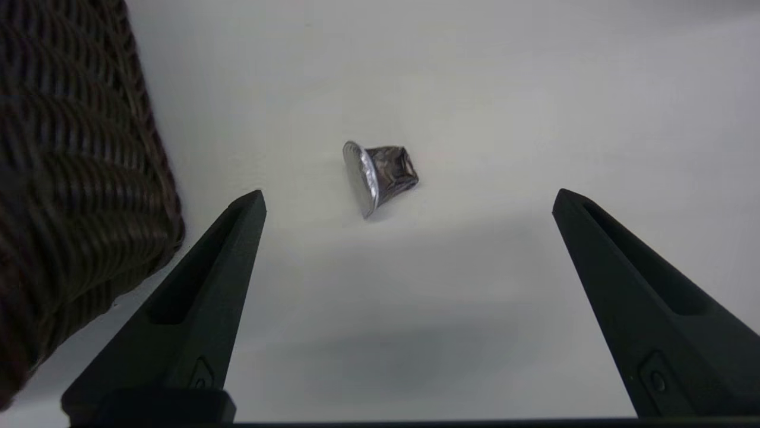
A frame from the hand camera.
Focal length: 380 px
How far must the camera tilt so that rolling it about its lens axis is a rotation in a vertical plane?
About 82 degrees
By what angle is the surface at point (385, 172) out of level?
About 35 degrees
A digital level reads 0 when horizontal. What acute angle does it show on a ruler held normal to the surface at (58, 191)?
About 9 degrees
